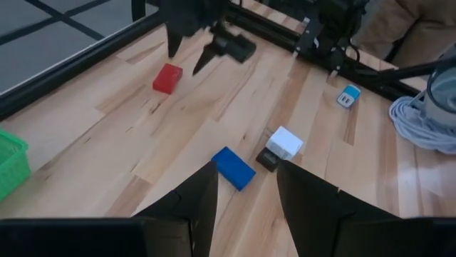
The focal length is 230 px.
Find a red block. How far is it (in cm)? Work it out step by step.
Location: (169, 75)
Edges: (158, 73), (176, 83)
Apparent span = √((176 − 158)² + (83 − 73)²) = 21 px
True span ≈ 3.7 cm
Distance = focal length × true span / apparent span = 230 × 3.7 / 21 = 40.5 cm
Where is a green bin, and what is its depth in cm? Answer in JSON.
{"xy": [15, 168], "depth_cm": 25.1}
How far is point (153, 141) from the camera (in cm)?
35.1
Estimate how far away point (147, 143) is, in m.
0.346
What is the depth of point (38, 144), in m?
0.308
